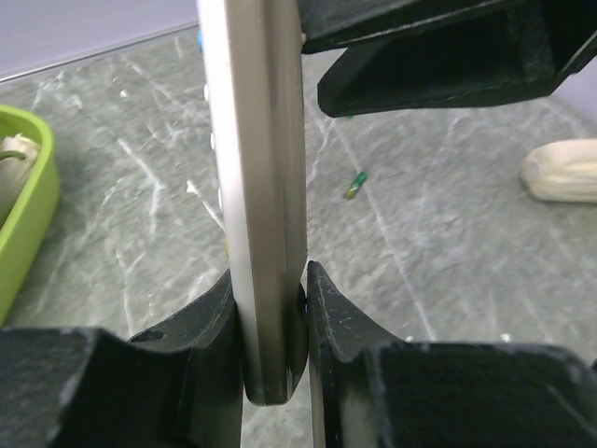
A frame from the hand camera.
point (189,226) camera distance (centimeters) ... 41
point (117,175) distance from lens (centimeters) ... 44
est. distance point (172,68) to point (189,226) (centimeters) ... 28
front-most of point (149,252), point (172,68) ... point (149,252)
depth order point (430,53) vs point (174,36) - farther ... point (174,36)
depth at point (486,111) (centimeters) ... 57
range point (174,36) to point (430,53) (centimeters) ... 58
